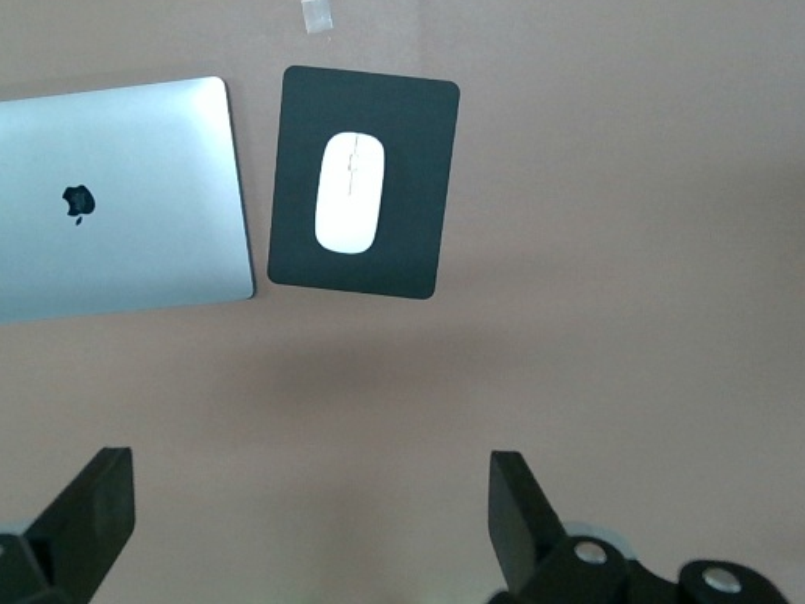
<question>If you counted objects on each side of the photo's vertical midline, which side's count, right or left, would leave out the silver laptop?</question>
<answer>right</answer>
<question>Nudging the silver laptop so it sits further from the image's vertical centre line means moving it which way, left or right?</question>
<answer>left</answer>
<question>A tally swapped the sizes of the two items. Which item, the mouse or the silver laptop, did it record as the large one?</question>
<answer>the mouse</answer>
